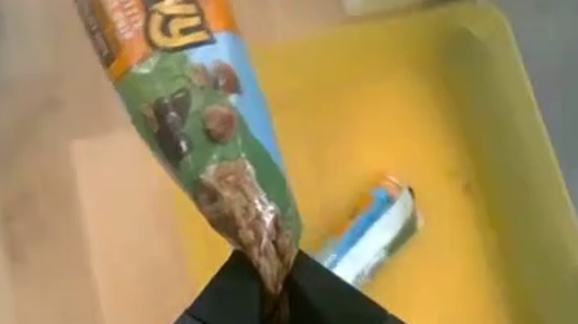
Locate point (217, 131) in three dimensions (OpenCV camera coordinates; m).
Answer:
(-0.013, -0.005, 0.091)

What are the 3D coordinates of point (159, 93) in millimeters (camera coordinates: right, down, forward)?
(-24, -13, 90)

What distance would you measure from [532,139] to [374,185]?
8.4cm

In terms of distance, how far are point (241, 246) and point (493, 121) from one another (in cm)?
25.0

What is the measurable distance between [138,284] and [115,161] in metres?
0.074

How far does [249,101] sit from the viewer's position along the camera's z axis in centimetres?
9.6

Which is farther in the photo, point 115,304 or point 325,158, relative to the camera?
point 325,158

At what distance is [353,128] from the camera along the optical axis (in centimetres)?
31.5

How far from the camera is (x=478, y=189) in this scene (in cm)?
32.0

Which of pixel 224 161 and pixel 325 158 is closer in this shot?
pixel 224 161

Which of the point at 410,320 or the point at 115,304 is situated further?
the point at 410,320

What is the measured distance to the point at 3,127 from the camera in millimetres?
274

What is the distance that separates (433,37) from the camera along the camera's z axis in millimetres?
307

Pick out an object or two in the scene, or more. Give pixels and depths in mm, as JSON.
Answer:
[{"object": "green-orange granola bar", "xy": [159, 31], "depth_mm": 92}]

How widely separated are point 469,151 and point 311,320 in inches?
10.53

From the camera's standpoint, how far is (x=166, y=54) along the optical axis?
0.299 ft

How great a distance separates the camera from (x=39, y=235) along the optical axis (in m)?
0.266

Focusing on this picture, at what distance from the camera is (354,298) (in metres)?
0.081
